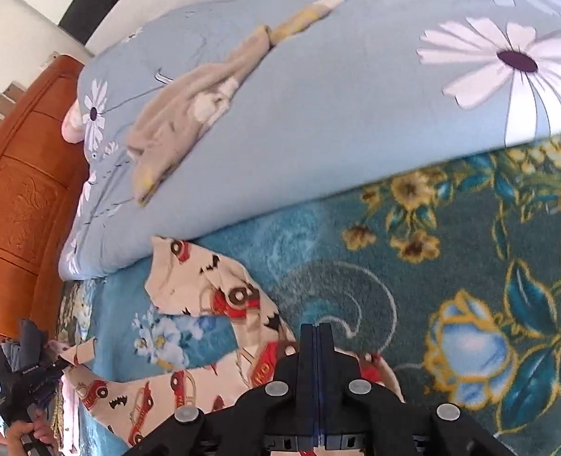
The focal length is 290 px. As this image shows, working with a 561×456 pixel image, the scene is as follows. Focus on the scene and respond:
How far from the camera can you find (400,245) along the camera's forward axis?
0.227m

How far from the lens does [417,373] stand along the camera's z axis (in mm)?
172

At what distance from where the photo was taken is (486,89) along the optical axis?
0.601ft

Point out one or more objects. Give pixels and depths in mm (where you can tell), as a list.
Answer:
- cream car-print garment [182, 385]: 306 mm
- wooden headboard [10, 217]

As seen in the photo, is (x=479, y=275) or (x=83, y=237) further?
(x=83, y=237)

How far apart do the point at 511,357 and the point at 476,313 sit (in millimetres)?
45

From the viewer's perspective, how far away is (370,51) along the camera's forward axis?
30.3 cm

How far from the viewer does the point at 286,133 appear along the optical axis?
327 millimetres

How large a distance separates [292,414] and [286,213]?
26.1cm

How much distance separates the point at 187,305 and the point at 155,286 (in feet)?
0.368

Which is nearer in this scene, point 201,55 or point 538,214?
point 538,214

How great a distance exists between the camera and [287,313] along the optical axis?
26.3cm

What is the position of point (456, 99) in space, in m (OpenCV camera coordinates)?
(0.152, -0.121, 0.201)

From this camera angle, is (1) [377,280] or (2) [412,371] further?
(1) [377,280]

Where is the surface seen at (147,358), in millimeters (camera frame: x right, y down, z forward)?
(-217, 197, 383)

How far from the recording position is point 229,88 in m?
0.473

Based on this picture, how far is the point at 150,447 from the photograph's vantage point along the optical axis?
0.164ft

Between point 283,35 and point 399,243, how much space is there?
1.614ft
